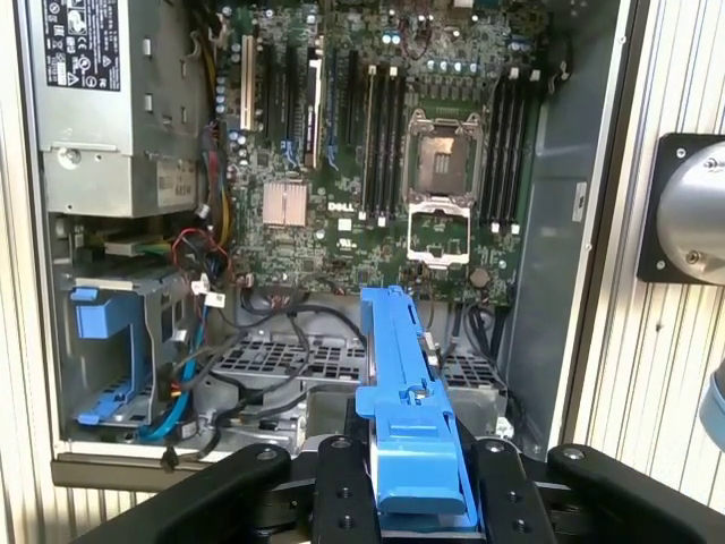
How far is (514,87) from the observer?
44.9 cm

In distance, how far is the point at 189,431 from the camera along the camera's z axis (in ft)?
1.30

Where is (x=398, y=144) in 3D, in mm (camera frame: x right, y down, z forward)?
(37, -137, 461)

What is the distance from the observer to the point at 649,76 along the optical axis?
0.47 metres

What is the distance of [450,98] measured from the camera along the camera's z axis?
45.3 centimetres

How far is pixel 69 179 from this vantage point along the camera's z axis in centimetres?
32.5

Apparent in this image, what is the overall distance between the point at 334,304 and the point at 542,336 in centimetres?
22.1

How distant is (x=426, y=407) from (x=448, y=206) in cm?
37.4

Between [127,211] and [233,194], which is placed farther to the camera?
[233,194]

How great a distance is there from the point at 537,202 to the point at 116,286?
0.40m

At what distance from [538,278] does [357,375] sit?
0.661 ft

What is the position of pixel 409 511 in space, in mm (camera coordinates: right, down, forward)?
(10, 49, 94)

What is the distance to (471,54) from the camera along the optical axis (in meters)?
0.44

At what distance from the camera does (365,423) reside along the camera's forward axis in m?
0.13

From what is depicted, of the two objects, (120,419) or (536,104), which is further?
(536,104)

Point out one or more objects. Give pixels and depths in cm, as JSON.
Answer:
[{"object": "motherboard", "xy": [375, 170], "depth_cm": 46.5}, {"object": "disk", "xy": [402, 387], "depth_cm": 13.8}]

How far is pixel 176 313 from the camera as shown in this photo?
0.41 m
